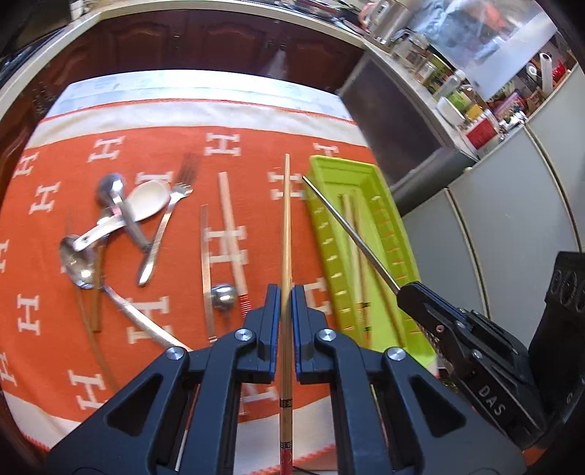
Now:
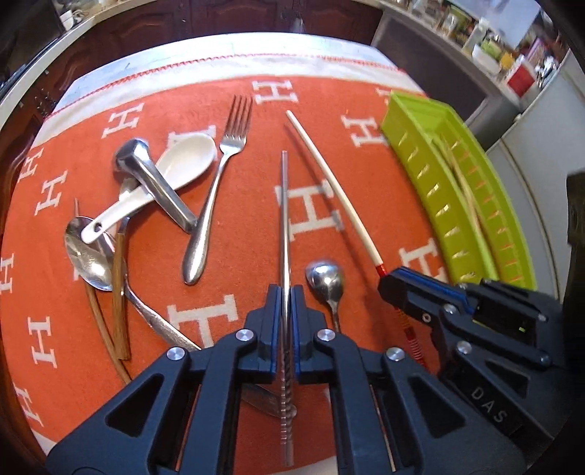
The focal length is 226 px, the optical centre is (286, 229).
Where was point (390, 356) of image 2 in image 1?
on the gripper
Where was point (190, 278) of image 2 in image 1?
[141, 283]
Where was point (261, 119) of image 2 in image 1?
[207, 169]
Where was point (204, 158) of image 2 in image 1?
[160, 200]
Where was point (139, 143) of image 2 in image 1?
[116, 179]
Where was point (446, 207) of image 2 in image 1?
[334, 256]
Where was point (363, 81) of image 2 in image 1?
[306, 135]
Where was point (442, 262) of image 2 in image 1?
[328, 297]
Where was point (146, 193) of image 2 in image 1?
[119, 221]
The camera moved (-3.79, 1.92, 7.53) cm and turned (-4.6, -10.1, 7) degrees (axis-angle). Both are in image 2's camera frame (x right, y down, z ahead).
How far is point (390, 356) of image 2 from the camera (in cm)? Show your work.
In image 1: it moves with the camera, so can't triangulate
Depth by eye: about 6.4 cm
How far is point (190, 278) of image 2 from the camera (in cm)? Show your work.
In image 1: (141, 283)
Lens distortion: too large to triangulate
Depth by eye: about 13.1 cm
